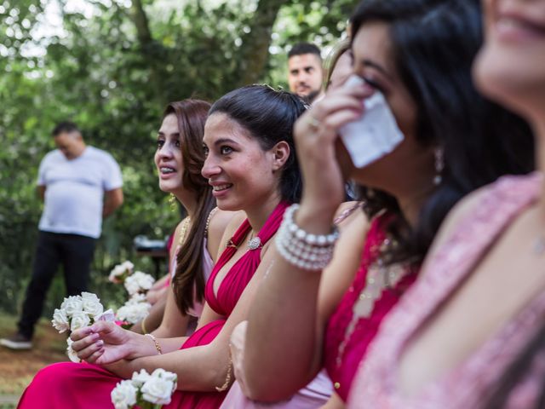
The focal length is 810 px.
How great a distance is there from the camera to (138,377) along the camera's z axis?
2.43 m

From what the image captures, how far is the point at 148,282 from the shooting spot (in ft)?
15.7

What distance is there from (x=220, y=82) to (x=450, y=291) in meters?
7.50

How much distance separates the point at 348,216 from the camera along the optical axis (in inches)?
102

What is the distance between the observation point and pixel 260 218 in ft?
10.6

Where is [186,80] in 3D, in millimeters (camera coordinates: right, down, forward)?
(-913, -1309, 8578)

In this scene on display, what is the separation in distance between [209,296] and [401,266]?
5.42 ft

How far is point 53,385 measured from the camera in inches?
125

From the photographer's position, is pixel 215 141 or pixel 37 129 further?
pixel 37 129

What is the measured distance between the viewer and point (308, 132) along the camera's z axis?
1.68m

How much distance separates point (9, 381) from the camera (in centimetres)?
716

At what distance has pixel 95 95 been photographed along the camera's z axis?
10609mm

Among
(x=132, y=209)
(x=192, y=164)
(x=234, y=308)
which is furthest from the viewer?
(x=132, y=209)

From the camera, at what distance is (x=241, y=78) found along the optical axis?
27.5ft

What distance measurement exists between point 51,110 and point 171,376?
9.40 metres

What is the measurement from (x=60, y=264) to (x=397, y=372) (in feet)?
29.4

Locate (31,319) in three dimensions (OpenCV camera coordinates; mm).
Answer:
(-2523, 1206, 8484)

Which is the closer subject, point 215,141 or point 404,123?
point 404,123

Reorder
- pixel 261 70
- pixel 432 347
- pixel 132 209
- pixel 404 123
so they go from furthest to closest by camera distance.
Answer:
pixel 132 209
pixel 261 70
pixel 404 123
pixel 432 347

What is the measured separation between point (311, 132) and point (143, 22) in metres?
7.52

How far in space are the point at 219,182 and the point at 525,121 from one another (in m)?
1.83

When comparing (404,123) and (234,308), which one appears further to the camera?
(234,308)

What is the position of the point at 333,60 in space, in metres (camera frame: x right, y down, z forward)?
(0.21, -0.49, 2.73)
